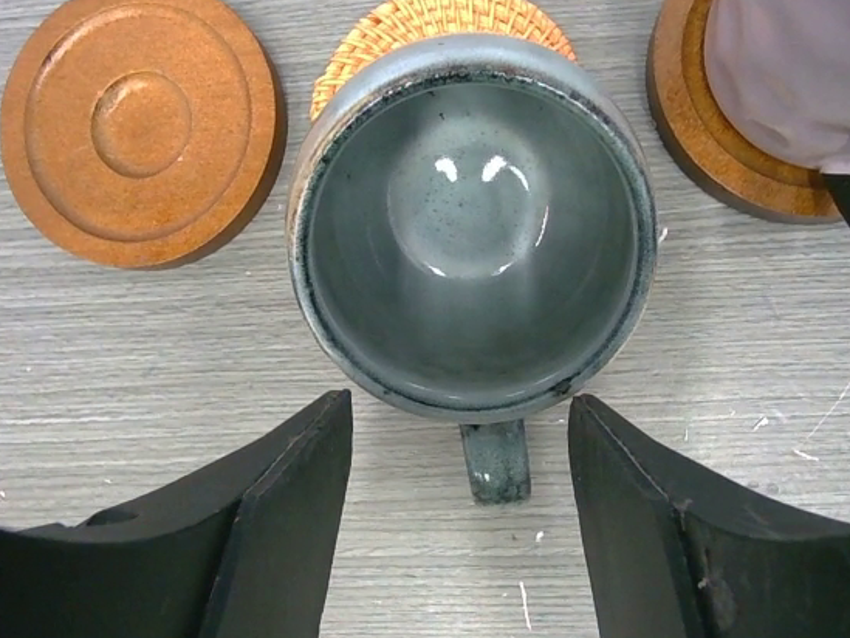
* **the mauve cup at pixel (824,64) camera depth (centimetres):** 14.3
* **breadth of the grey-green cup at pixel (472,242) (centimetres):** 8.4
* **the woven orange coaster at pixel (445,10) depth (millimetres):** 219
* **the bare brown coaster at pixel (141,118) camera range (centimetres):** 23.1
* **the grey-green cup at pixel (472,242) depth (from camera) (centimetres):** 16.1
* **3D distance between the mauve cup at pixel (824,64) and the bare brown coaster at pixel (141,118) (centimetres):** 22.8
